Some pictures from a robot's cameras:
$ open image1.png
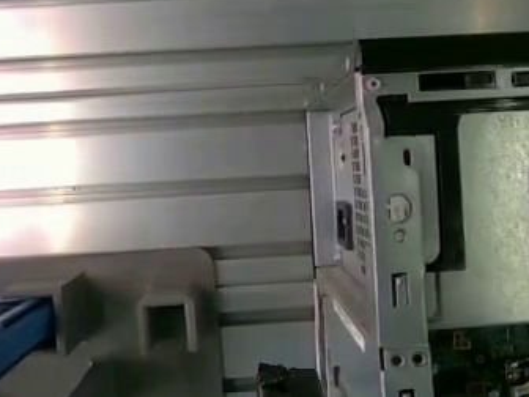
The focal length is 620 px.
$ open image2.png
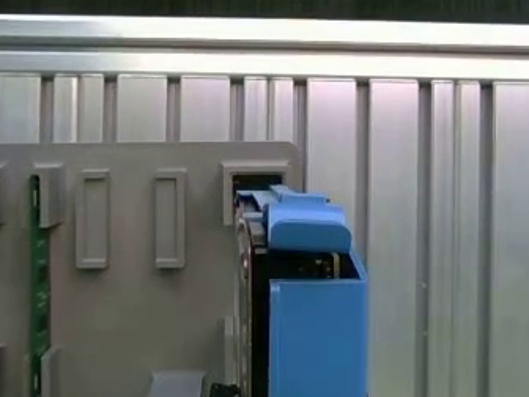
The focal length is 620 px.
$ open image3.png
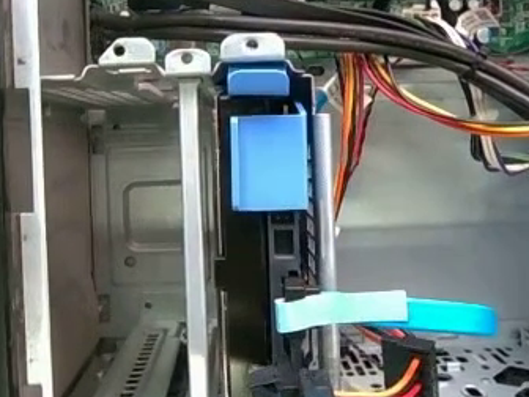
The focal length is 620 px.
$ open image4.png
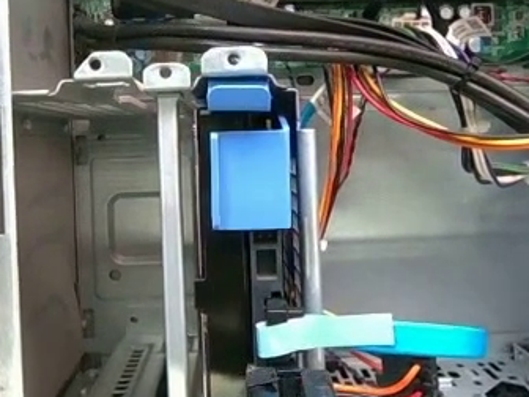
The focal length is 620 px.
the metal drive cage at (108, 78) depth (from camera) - 0.16 m
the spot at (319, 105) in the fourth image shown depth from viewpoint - 0.28 m
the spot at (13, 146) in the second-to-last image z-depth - 0.16 m
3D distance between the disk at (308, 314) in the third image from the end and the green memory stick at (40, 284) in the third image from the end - 0.29 m
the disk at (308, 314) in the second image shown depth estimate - 0.12 m
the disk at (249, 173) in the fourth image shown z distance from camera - 0.16 m
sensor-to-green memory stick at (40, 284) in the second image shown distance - 0.37 m
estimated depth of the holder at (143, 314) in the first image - 0.33 m
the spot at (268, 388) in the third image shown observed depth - 0.16 m
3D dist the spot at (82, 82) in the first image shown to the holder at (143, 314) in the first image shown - 0.14 m
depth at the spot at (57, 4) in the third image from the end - 1.17 m
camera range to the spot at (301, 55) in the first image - 0.37 m
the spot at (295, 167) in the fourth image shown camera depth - 0.17 m
